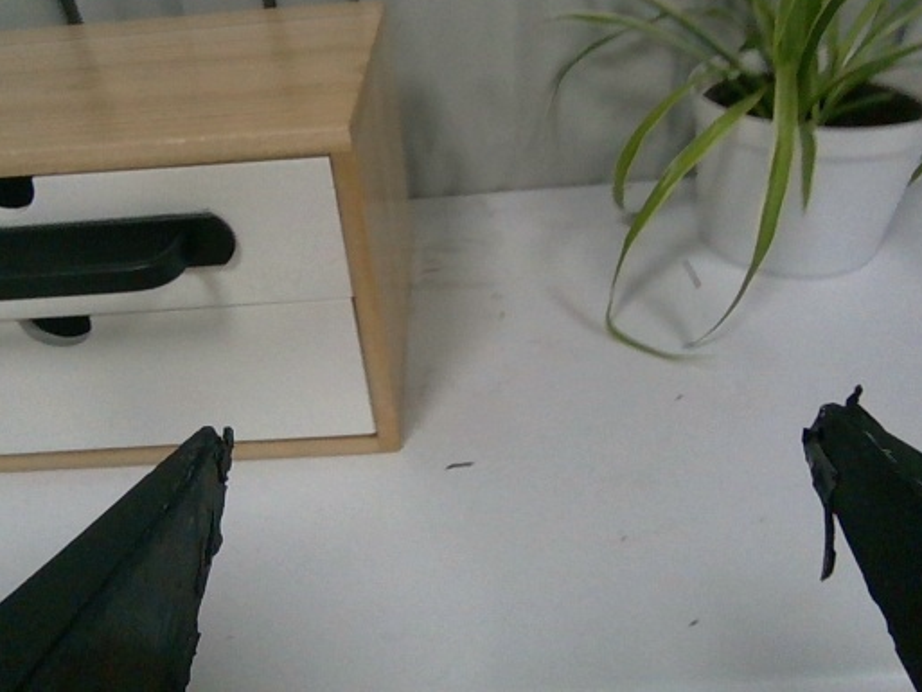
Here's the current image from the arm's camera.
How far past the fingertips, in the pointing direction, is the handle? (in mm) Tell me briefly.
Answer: To be level with the handle, the gripper must still advance 215 millimetres.
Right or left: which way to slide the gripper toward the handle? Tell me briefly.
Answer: Relative to the end effector, the handle falls on the left.
